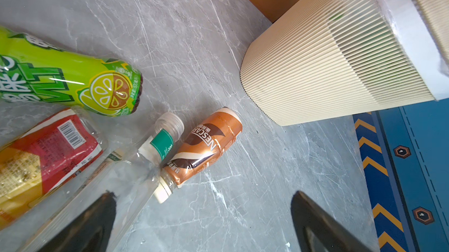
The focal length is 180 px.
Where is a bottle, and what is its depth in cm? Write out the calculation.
Position in the image: (7, 182)
Opposite edges: (0, 147), (35, 205)
Size in pixels = √((35 - 0)² + (205 - 147)²) = 68 px
True size ≈ 5.5 cm
Distance = focal length × true size / size in pixels = 180 × 5.5 / 68 = 14.6 cm
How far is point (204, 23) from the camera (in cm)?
42.4
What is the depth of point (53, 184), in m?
0.165
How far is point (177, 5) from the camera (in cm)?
39.2
